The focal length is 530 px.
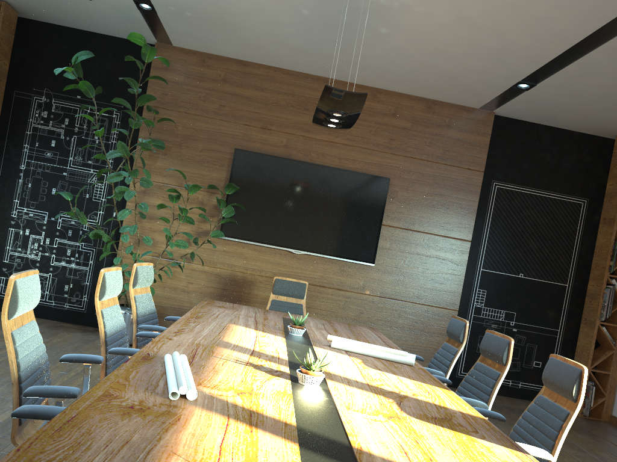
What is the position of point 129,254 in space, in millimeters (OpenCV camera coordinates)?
(-2265, -11, 6768)

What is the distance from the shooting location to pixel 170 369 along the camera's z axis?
7.76ft

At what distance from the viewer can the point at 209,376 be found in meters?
2.50

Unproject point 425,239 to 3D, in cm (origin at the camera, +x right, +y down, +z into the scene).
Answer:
(154, -21, 701)

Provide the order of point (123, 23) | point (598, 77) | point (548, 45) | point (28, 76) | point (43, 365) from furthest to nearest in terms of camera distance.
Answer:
point (28, 76) → point (123, 23) → point (598, 77) → point (548, 45) → point (43, 365)

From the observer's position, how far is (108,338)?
3.36 metres

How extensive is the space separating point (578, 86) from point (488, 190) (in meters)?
1.80

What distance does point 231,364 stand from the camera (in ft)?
9.28

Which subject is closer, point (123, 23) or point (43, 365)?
point (43, 365)

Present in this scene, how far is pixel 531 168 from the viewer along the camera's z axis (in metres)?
7.19

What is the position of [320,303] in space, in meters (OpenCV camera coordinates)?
(0.16, 0.62, 6.94)

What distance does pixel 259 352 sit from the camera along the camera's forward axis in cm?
325

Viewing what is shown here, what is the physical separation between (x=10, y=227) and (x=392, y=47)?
513 cm

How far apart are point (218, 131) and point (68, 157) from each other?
193 centimetres

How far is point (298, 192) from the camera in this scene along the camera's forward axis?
6822mm

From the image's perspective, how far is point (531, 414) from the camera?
3164 mm

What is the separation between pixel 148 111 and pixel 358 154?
2.73 metres

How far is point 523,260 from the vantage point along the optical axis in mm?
7212

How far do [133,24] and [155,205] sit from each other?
2.14 meters

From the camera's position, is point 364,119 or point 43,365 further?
point 364,119

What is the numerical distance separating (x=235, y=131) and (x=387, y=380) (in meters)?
4.58

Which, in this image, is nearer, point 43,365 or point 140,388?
point 140,388

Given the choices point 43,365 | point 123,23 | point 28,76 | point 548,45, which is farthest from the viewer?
point 28,76
